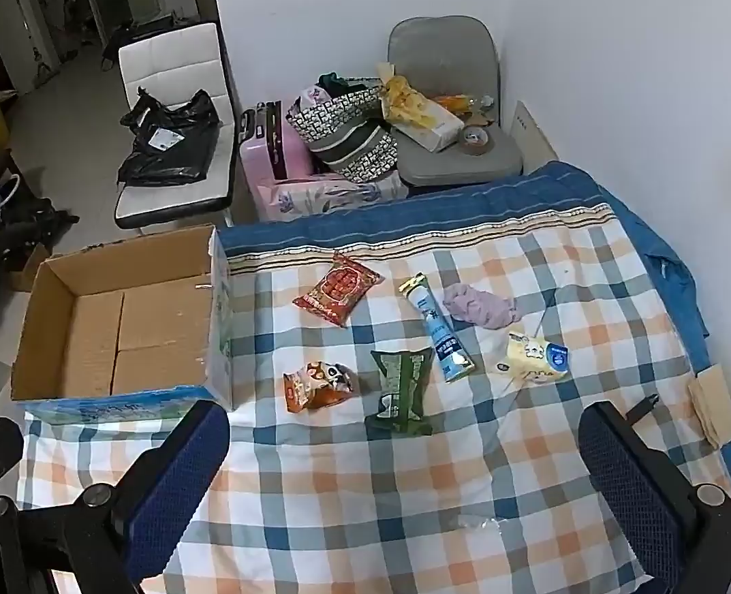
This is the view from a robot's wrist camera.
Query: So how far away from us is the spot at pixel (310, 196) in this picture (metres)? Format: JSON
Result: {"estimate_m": 1.291}
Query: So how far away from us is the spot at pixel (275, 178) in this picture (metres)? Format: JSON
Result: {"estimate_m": 1.315}
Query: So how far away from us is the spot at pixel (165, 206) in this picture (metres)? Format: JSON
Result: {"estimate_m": 1.187}
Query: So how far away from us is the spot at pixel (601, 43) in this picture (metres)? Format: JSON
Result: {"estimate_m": 0.698}
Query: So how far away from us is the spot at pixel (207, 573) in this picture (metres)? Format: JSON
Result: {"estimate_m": 0.394}
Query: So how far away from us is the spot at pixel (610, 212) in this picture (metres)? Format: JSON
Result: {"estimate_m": 0.637}
